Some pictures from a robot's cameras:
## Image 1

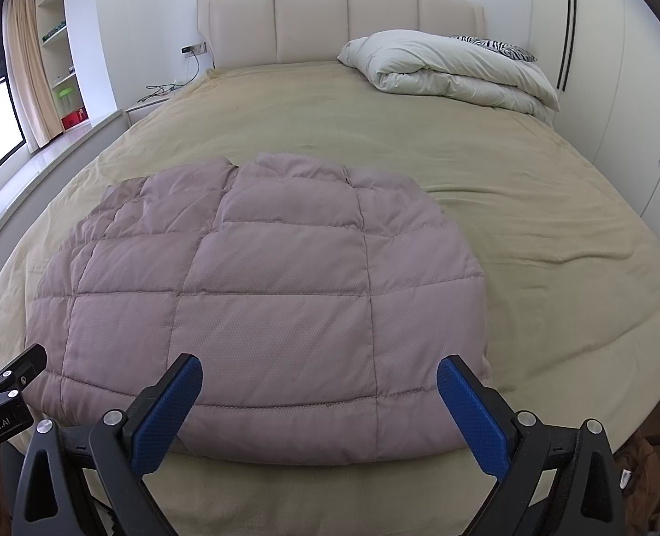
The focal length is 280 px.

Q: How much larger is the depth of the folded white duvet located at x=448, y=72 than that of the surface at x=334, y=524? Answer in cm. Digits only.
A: 70.7
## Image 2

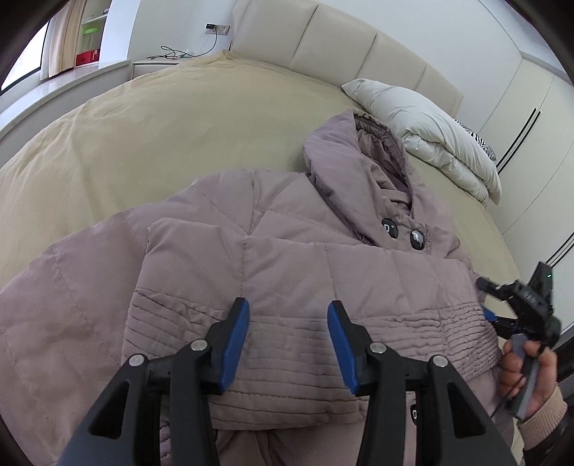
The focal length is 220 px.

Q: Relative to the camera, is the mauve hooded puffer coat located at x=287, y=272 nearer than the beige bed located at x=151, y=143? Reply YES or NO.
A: YES
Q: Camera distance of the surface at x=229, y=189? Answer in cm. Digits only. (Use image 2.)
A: 18.2
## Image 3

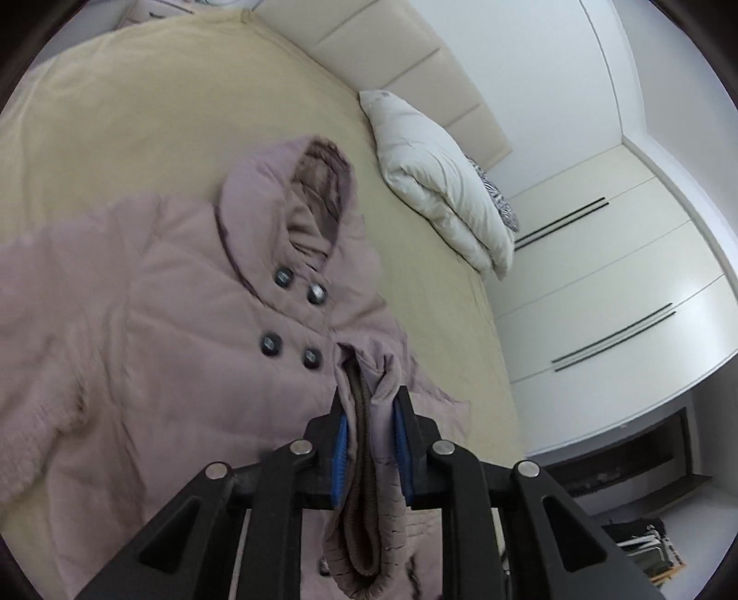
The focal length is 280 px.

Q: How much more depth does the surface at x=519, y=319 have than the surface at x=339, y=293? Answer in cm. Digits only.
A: 133.3
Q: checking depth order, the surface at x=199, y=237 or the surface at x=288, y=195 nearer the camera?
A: surface at x=199, y=237
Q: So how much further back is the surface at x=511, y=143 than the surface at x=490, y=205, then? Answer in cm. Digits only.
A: 51.4
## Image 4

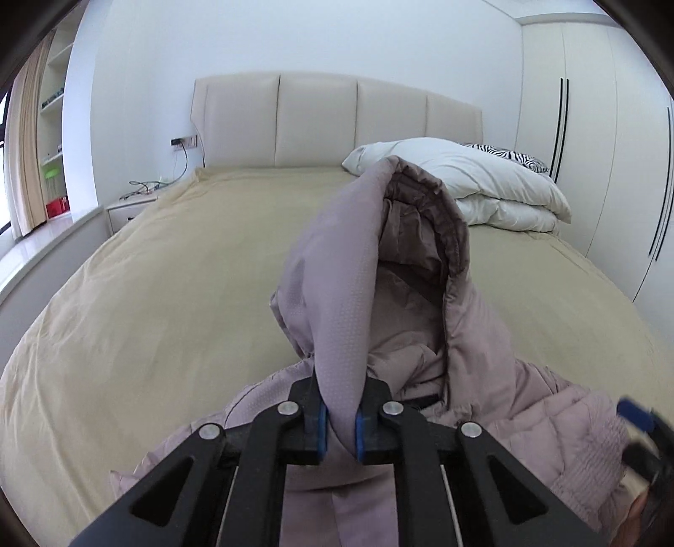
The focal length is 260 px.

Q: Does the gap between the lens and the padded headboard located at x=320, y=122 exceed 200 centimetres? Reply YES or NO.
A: NO
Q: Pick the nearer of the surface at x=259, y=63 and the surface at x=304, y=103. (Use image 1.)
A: surface at x=304, y=103
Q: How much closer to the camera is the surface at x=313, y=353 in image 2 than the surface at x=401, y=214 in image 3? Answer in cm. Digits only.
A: 71.2
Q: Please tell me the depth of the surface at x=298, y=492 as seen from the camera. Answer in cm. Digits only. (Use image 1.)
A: 17.7
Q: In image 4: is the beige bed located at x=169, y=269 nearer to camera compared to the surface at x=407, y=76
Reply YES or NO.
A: YES
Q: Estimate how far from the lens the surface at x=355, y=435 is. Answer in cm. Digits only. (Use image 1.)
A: 17.3
